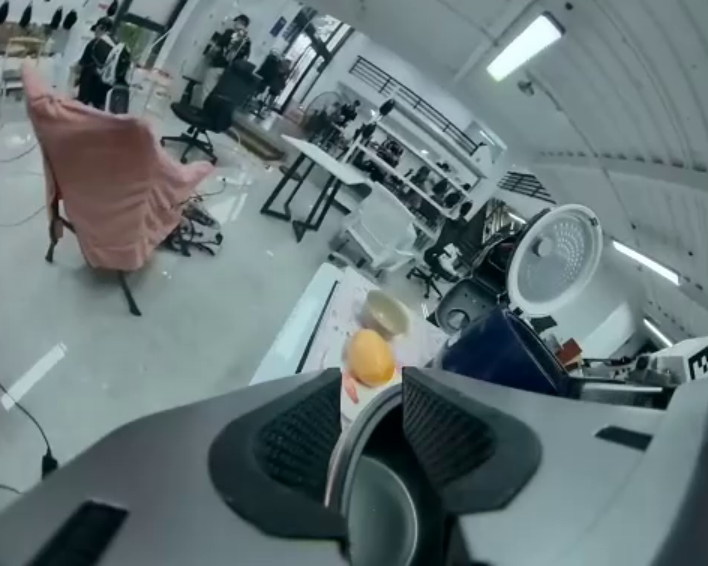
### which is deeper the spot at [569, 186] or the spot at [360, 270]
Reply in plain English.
The spot at [569, 186] is further.

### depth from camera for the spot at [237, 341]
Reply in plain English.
Somewhere near 1.08 m.

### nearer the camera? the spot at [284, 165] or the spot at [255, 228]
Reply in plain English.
The spot at [255, 228] is closest.

